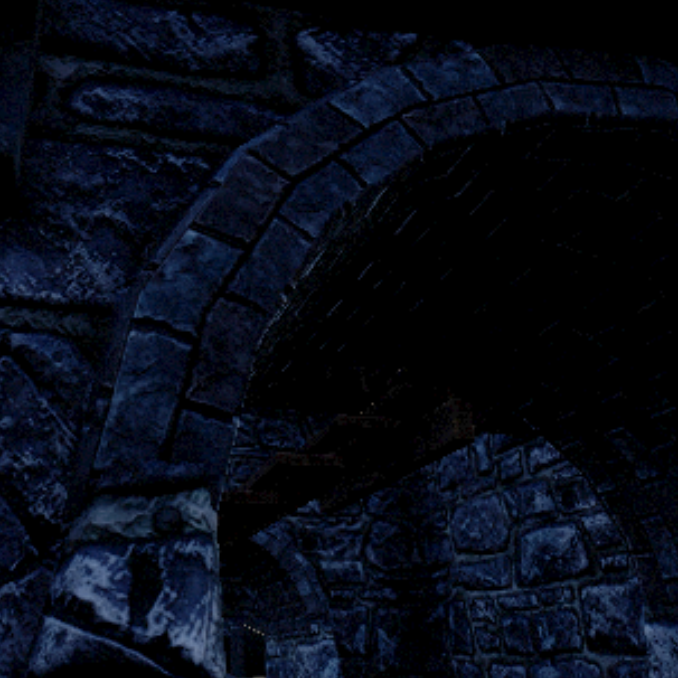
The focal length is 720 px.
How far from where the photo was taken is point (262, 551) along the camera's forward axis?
954 centimetres

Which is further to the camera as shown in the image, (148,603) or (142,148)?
(142,148)

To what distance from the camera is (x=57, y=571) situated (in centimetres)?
133

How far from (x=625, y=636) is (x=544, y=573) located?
113 centimetres

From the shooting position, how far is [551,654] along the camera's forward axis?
7440mm

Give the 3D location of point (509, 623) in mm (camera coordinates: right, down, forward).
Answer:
(1755, 3057, 8117)

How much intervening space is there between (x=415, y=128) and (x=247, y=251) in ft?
2.20

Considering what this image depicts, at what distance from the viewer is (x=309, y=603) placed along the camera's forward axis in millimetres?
9338

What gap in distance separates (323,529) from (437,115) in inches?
333

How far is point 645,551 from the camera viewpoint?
420 cm

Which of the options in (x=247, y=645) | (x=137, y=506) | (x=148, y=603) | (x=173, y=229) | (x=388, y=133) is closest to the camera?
(x=148, y=603)

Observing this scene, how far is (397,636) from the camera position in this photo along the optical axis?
9680mm

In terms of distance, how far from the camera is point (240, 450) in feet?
32.5

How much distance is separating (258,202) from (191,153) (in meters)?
0.26

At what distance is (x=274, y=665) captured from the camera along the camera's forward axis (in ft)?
34.4

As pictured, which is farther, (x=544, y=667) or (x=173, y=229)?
(x=544, y=667)

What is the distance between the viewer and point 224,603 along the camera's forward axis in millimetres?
20211

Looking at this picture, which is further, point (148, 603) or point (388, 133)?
point (388, 133)

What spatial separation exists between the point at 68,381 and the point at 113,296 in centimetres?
23

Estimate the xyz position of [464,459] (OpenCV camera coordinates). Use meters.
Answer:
(1.47, 1.49, 9.22)

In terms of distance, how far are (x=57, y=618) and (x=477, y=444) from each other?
8.05 m

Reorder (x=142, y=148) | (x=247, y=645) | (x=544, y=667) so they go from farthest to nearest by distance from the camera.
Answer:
(x=247, y=645)
(x=544, y=667)
(x=142, y=148)

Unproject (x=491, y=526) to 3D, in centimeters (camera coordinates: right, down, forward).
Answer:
(166, 214, 857)
